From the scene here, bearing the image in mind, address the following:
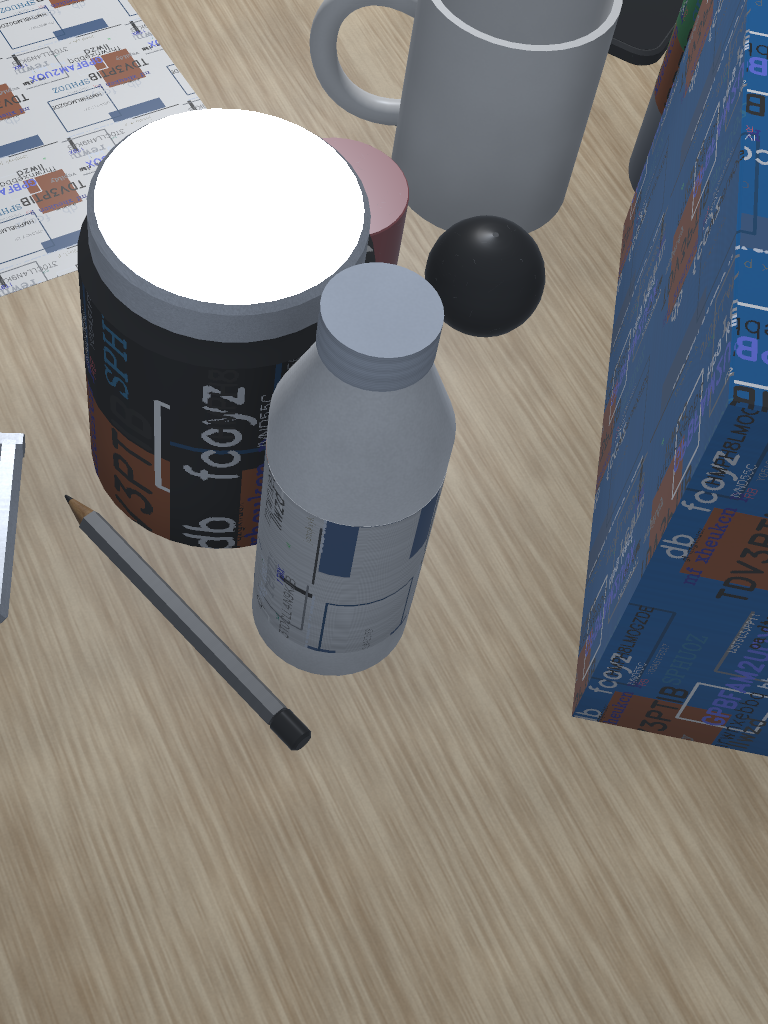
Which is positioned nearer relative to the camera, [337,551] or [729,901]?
[337,551]

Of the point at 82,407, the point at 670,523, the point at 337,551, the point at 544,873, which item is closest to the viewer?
the point at 670,523

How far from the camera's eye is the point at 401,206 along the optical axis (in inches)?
19.65

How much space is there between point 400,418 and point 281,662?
122 millimetres

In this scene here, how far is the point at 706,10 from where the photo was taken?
492 mm

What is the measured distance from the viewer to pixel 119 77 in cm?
60.6

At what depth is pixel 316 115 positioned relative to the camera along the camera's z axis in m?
0.607

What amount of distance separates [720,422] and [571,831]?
158mm

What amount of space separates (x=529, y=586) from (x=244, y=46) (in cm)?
27.1

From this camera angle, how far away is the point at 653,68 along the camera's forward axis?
647mm

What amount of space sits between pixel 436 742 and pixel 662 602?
9.1 centimetres

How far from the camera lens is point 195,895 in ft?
1.404

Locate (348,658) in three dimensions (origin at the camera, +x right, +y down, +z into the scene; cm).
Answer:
(-1.1, 4.5, 46.3)

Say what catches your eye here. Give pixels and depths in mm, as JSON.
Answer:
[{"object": "jar", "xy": [205, 307], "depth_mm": 394}, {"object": "pencil", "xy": [192, 627], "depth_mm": 466}]

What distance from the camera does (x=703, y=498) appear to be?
1.212 ft

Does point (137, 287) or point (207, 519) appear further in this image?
point (207, 519)

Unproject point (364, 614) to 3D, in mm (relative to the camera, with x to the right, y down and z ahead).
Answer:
(-6, 30, 441)

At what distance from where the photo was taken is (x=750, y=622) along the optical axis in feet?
1.350
